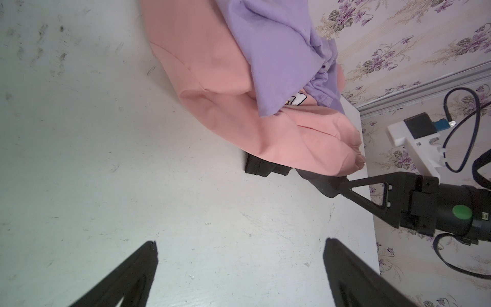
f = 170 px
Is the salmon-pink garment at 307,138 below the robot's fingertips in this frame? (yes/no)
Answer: no
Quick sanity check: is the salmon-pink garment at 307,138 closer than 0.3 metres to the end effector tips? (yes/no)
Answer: yes
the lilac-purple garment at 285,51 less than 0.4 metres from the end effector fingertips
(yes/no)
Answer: yes
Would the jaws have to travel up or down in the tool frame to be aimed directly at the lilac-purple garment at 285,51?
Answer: up
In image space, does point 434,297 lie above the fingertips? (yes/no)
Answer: no
